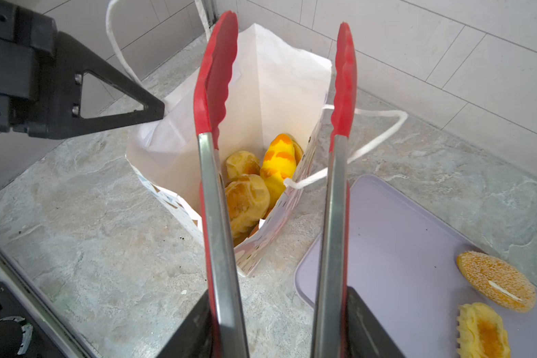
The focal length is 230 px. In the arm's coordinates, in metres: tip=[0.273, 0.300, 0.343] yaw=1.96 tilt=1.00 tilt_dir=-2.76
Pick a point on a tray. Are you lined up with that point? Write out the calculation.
Tray: pixel (388, 232)
Going straight down, the gripper lands at: (274, 311)
Gap right in the picture ≈ 0.217 m
Gap up in the picture ≈ 0.118 m
Picture right, in the arm's axes = (cos(yaw), sin(yaw)) = (cos(1.96), sin(1.96)) = (-0.379, 0.925)
Picture up, in the arm's axes = (-sin(yaw), cos(yaw)) = (-0.925, -0.379)
Move = gap right × picture right + gap up × picture up = 0.217 × (-0.379, 0.925) + 0.118 × (-0.925, -0.379) = (-0.191, 0.156) m
Goal = tip + move = (0.273, 0.300) + (-0.191, 0.156) = (0.082, 0.456) m
Length of the move = √((-0.191)² + 0.156²) = 0.247 m
Lined up (within 0.02 m)? 0.247 ≥ 0.02, so no
